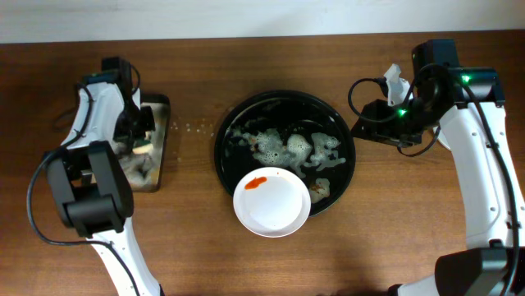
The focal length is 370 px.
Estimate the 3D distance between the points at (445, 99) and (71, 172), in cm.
54.2
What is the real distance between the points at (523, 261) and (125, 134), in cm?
75.5
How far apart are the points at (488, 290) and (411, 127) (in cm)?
26.9
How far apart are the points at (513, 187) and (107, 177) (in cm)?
52.2
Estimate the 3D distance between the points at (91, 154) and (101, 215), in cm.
9.3
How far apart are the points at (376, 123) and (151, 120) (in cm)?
50.2
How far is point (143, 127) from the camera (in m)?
0.85
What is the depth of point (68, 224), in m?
0.55
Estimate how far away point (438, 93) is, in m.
0.50
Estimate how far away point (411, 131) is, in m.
0.62
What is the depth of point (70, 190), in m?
0.53
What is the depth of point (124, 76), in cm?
70.7
